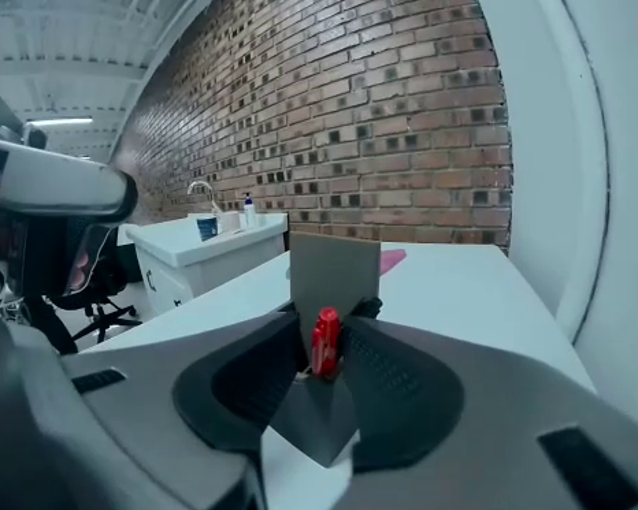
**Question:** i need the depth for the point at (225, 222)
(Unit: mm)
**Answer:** Roughly 790 mm from the viewpoint.

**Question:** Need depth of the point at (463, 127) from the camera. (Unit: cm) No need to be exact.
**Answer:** Estimated at 45 cm.

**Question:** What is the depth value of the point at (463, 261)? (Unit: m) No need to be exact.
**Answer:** Estimated at 0.43 m.

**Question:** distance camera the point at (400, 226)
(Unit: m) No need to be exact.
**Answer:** Close to 0.66 m.

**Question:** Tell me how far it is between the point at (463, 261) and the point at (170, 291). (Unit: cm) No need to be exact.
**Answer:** About 102 cm apart.

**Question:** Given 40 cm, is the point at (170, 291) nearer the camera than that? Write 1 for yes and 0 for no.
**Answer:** 0

